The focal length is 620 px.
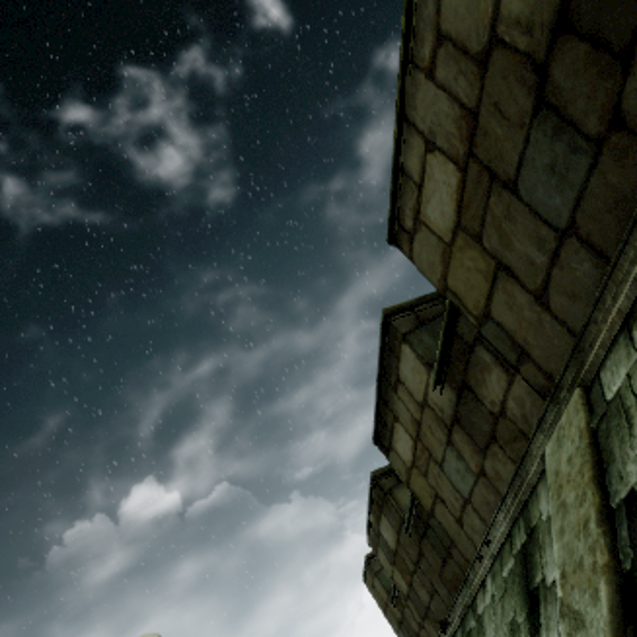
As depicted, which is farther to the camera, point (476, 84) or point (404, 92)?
point (404, 92)

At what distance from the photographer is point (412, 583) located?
9.43 metres

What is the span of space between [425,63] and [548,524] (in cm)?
292

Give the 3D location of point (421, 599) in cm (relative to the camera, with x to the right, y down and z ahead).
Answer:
(155, 388, 926)

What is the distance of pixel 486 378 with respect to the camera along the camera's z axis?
464 centimetres

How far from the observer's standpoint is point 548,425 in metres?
4.06

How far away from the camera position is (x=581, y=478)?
311cm

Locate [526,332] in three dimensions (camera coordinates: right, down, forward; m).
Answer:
(1.35, 0.07, 3.87)

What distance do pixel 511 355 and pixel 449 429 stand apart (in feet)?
5.64

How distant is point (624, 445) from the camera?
2.73 meters

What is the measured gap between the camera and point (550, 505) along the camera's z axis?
3.67 m

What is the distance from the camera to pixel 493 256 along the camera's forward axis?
3.82 metres

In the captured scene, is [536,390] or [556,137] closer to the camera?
[556,137]

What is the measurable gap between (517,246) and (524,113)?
2.78ft

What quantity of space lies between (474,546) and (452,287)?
10.6 feet

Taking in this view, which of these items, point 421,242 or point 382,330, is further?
point 382,330

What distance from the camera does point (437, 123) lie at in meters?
3.69

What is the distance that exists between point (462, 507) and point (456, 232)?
3280mm

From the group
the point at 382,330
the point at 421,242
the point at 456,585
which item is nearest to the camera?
the point at 421,242

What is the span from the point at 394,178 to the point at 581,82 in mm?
2005

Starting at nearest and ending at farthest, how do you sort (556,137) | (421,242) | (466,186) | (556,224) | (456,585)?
(556,137)
(556,224)
(466,186)
(421,242)
(456,585)

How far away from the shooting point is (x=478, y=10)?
9.57 feet

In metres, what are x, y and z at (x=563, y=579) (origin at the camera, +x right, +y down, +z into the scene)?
(1.31, 1.34, 3.32)
